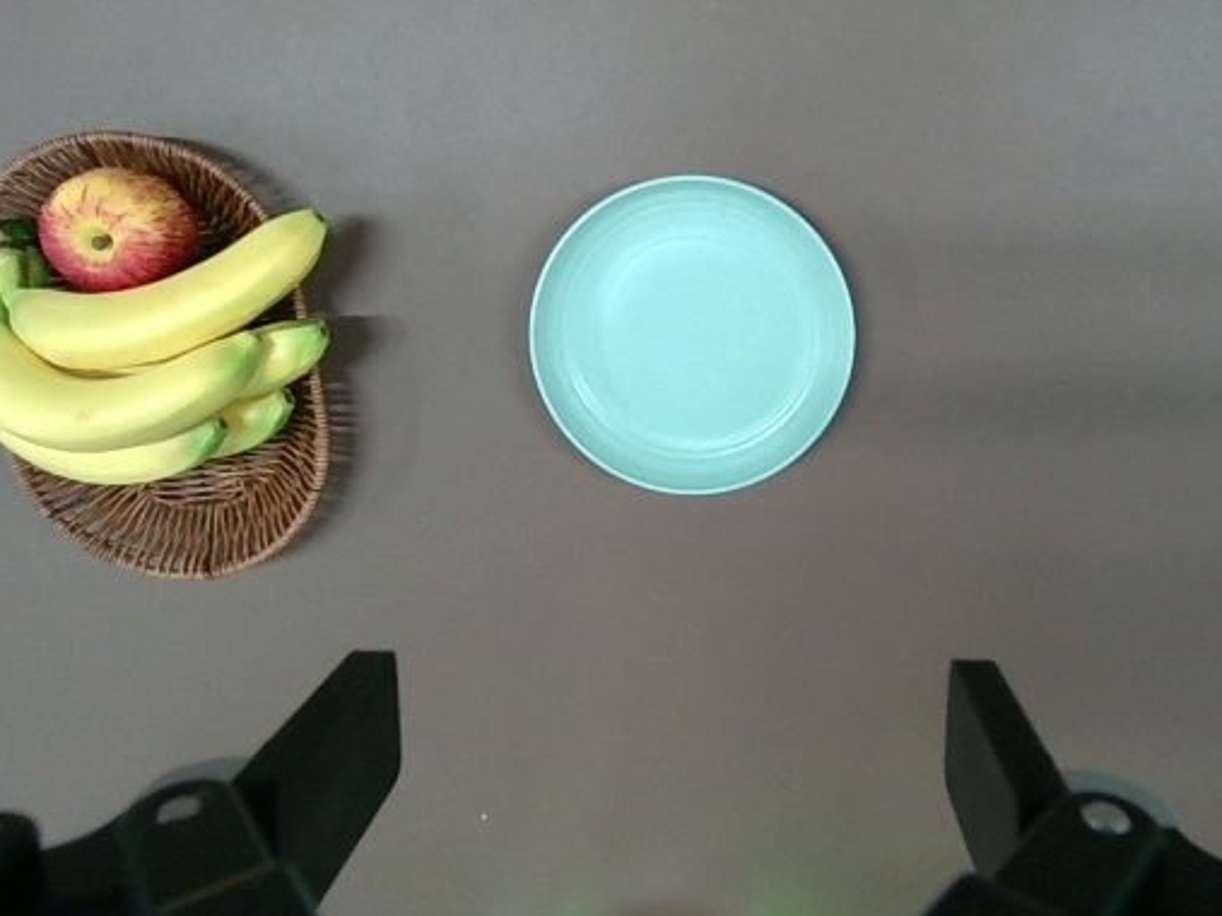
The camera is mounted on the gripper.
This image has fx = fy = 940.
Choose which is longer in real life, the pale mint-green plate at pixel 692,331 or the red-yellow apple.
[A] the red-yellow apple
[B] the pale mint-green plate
[B] the pale mint-green plate
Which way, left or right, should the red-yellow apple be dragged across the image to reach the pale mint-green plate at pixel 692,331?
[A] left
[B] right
[B] right
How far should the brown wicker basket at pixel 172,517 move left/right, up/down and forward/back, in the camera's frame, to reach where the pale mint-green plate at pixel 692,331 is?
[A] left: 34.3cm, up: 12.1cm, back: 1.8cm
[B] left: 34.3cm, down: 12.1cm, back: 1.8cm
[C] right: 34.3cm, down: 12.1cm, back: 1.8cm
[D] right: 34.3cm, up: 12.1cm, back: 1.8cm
[D] right: 34.3cm, up: 12.1cm, back: 1.8cm
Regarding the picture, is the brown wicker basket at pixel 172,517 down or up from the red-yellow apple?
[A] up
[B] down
[B] down
